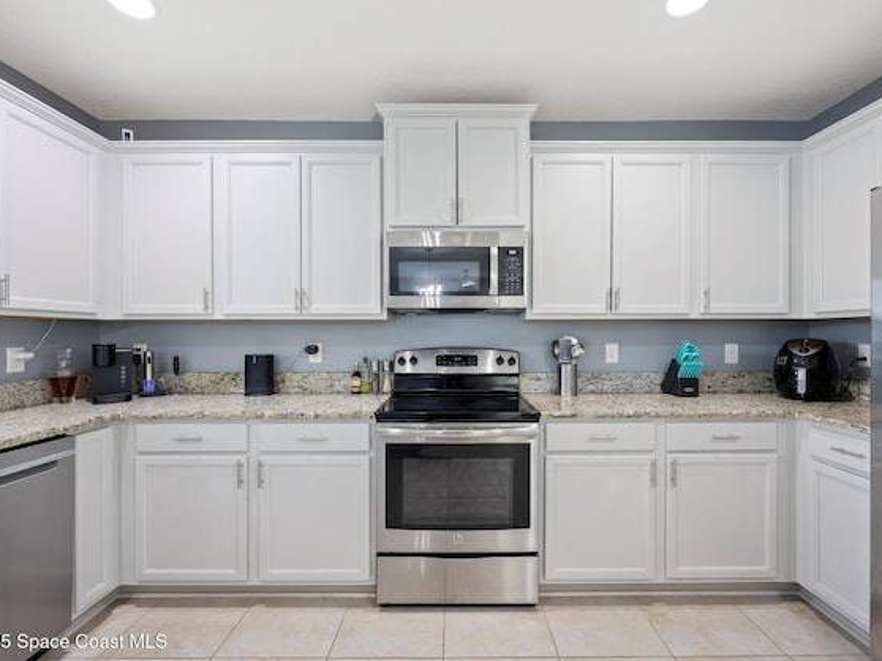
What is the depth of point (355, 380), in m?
2.873
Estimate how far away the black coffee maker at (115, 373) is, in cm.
252.0
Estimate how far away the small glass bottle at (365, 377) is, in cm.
291.5
